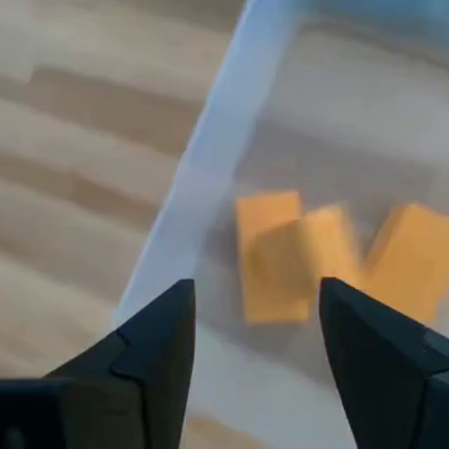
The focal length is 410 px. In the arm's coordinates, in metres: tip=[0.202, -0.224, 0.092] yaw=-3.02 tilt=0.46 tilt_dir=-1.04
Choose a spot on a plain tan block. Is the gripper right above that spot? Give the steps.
Plain tan block: pixel (275, 304)
Going straight down, the gripper lands at: (279, 276)
Offset right in the image ≈ -0.003 m
Offset up in the image ≈ -0.014 m
Image right, in the arm's axes = (cos(yaw), sin(yaw)) = (cos(-3.02), sin(-3.02)) = (-0.993, -0.121)
Image up, in the arm's axes = (-sin(yaw), cos(yaw)) = (0.121, -0.993)
Move = offset right · image right + offset up · image up = -0.003 · (-0.993, -0.121) + (-0.014) · (0.121, -0.993) = (0.001, 0.014) m
Target = tip + move = (0.202, -0.224) + (0.001, 0.014) = (0.203, -0.210) m
Distance to move = √(0.001² + 0.014²) = 0.014 m
Lined up (within 0.02 m)? 0.014 < 0.02, so yes
